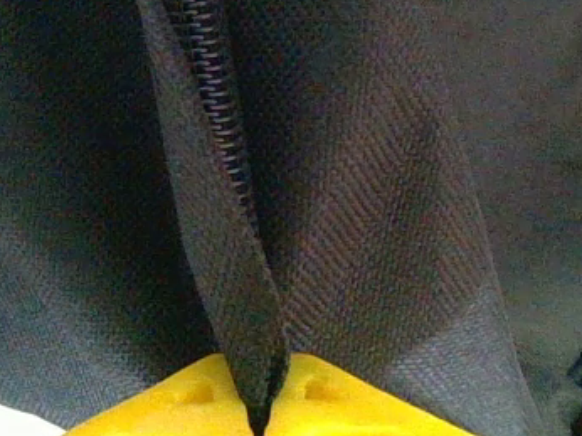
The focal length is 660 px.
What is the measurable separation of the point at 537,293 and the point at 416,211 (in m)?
0.191

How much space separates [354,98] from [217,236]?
39 mm

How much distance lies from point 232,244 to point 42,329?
0.054m

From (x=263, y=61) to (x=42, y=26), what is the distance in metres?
0.042

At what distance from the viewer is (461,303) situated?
135 mm

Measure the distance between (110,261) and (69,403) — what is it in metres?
0.030

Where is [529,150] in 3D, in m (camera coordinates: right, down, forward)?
(0.092, -0.027, 0.260)

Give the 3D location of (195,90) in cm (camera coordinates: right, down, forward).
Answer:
(-1.4, -1.8, 9.2)

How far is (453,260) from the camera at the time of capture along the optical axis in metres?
0.131

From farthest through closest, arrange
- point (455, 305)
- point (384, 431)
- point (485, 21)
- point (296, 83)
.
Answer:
point (485, 21)
point (455, 305)
point (296, 83)
point (384, 431)

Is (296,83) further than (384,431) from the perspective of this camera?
Yes

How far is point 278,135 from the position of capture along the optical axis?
110mm

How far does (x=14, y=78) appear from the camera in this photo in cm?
11.3

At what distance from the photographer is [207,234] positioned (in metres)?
0.089

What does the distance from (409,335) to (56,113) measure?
79mm

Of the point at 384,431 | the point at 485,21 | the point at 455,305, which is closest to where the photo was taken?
the point at 384,431

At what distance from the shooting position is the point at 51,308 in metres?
0.120

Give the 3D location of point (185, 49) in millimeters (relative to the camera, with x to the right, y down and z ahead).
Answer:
(-15, -24, 91)

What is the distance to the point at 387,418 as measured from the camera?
76 millimetres

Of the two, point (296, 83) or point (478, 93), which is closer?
point (296, 83)

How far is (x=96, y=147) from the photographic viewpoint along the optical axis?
4.73 inches

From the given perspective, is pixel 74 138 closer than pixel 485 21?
Yes

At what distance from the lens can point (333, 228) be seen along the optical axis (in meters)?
0.115
